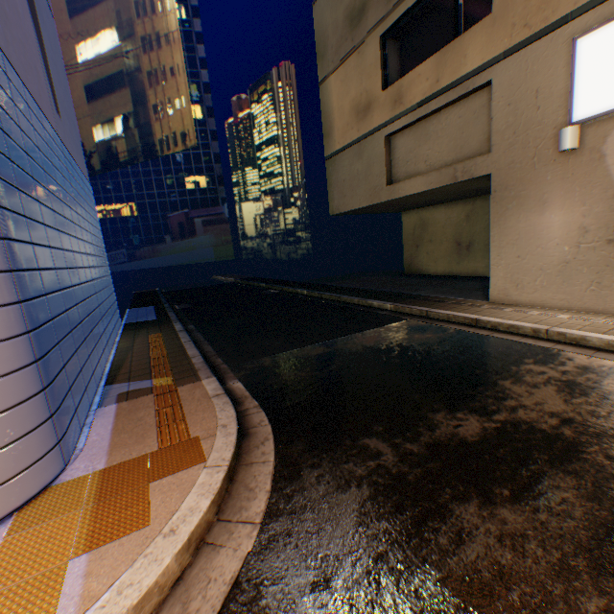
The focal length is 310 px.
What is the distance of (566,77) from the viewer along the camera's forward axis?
240 inches

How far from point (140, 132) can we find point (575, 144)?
29.9 m

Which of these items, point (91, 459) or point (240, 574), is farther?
point (91, 459)

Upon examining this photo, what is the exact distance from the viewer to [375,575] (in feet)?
6.56

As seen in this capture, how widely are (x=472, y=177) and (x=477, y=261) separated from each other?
5933 millimetres

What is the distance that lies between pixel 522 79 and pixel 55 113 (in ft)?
32.1

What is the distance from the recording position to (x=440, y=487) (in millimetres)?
2633

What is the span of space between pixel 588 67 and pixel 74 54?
3731 centimetres

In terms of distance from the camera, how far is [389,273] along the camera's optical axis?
58.0 ft

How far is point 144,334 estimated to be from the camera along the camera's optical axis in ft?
28.4

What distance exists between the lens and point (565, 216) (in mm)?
6488

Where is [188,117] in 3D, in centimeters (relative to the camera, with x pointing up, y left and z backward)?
(1467, 917, -2377)

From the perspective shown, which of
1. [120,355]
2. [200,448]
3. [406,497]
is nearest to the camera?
[406,497]

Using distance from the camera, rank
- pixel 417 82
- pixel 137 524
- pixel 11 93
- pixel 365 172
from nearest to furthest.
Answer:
pixel 137 524 < pixel 11 93 < pixel 417 82 < pixel 365 172

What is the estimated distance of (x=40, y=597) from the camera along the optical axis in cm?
186

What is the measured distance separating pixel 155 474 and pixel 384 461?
2.16 meters

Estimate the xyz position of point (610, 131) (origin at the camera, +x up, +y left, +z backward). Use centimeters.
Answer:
(324, -561, -568)

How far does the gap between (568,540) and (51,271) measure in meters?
5.53

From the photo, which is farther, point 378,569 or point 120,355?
point 120,355

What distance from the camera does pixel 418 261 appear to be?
51.9 ft

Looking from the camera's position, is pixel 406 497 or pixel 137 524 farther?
pixel 406 497

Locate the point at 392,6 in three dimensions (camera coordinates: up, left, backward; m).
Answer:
(9.13, -2.61, -9.32)

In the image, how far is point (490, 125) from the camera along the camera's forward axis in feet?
24.5
